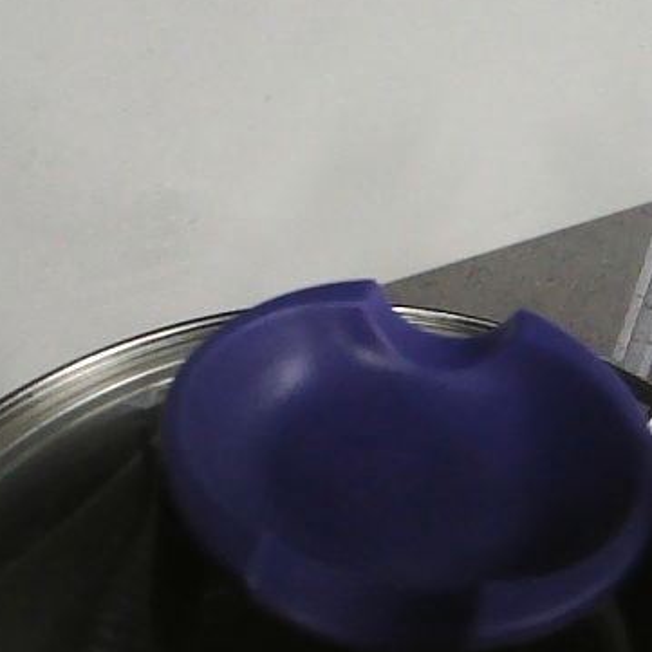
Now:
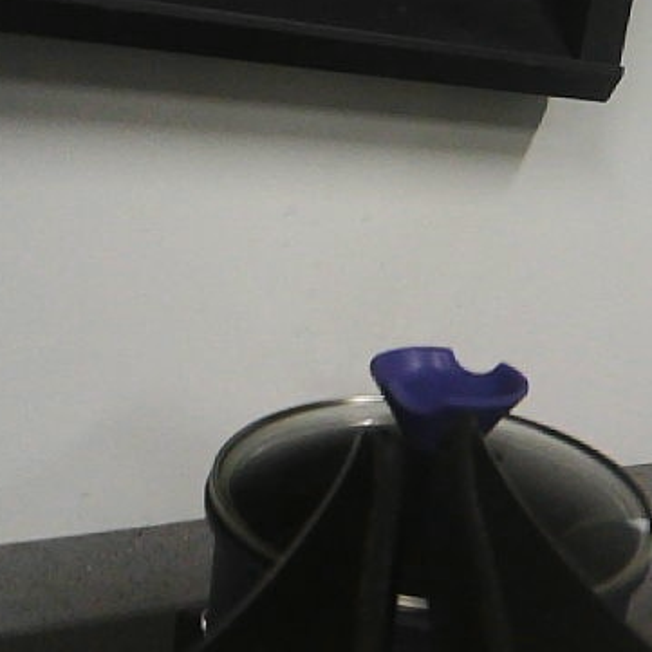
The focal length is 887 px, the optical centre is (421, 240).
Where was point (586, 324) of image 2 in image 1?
[431, 103]
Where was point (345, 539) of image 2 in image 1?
on the gripper
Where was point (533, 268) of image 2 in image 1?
[369, 35]
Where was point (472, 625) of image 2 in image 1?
on the gripper
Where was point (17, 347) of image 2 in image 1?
out of view
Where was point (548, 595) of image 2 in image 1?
on the gripper
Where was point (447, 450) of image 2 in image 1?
on the gripper
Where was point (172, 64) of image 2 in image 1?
out of view
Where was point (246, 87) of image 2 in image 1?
out of view
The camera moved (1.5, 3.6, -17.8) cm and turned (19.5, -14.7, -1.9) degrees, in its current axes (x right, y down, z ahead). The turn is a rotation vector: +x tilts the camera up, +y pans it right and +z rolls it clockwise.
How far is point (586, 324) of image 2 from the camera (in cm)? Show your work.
Same point in image 1: (431, 103)
Lens distortion: small
Corrected for the turn = (431, 103) rotated by (-19.5, 14.7, 1.9) degrees = (667, 415)
Parallax in y = 415 − 324 = 91 px
Pixels from centre = 415 − 240 = 175 px
Depth = (focal length × move down − pixels from centre × move ahead) ÷ parallax = (887 × 3.6 − 175 × (-17.8)) ÷ 91 = (3193.2 − (-3115)) ÷ 91 = 6308.2 ÷ 91 = 69.3 cm
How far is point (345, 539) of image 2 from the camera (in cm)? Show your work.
Same point in image 1: it moves with the camera, so can't triangulate
Estimated depth ≈ 8.5 cm
